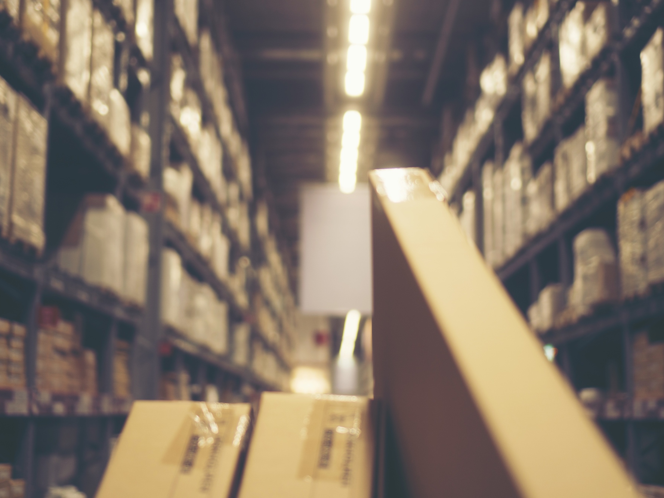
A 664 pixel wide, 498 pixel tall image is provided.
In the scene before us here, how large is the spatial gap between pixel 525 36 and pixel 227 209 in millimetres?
3964

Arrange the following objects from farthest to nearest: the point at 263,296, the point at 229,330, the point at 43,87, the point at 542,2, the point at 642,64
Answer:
the point at 263,296 > the point at 229,330 > the point at 542,2 > the point at 642,64 > the point at 43,87

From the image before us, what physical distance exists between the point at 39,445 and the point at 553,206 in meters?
3.76

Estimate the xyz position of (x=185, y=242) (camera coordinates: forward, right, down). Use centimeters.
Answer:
(580, -121, -5)

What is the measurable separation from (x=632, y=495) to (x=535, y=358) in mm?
261

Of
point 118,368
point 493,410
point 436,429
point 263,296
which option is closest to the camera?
point 493,410

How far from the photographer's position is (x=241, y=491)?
1405 mm

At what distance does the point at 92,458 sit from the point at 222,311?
3583 millimetres

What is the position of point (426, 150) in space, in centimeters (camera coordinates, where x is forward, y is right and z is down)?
(1237, 167, -173)

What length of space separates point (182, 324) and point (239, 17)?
457cm

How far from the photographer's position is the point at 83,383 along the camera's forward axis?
380 cm

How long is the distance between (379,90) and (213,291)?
3889 millimetres

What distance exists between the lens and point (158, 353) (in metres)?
4.94

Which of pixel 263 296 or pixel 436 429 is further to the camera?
pixel 263 296

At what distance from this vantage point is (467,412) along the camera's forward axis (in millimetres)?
1017

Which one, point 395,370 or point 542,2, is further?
point 542,2

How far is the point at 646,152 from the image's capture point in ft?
11.7

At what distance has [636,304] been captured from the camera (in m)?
3.71

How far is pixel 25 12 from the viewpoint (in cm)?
282

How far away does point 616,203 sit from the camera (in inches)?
166

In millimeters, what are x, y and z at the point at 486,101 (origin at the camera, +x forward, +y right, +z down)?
(7416, 1630, -1555)

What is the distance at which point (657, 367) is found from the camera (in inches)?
133

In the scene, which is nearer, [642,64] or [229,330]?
[642,64]
